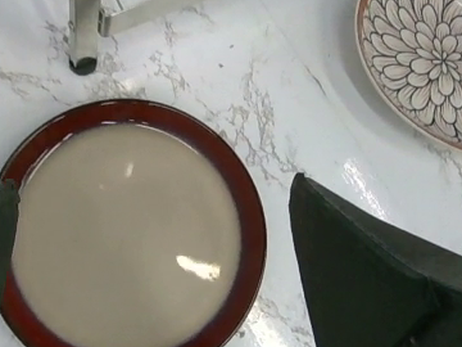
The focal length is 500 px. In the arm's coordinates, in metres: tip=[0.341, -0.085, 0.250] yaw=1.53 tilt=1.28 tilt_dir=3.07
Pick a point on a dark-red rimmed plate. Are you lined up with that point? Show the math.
Dark-red rimmed plate: at (131, 243)
Spot straight below the gripper: (118, 279)
Gap right in the picture ≈ 0.009 m
Gap up in the picture ≈ 0.026 m
Picture right, in the arm's axes = (cos(yaw), sin(yaw)) = (cos(1.53), sin(1.53)) = (0.041, 0.999)
Picture up, in the arm's axes = (-sin(yaw), cos(yaw)) = (-0.999, 0.041)
Move = gap right × picture right + gap up × picture up = 0.009 × (0.041, 0.999) + 0.026 × (-0.999, 0.041) = (-0.026, 0.010) m
Goal = tip + move = (0.341, -0.085) + (-0.026, 0.010) = (0.315, -0.075) m
Distance to move = √((-0.026)² + 0.010²) = 0.028 m
Lined up (within 0.02 m)? 0.028 ≥ 0.02, so no
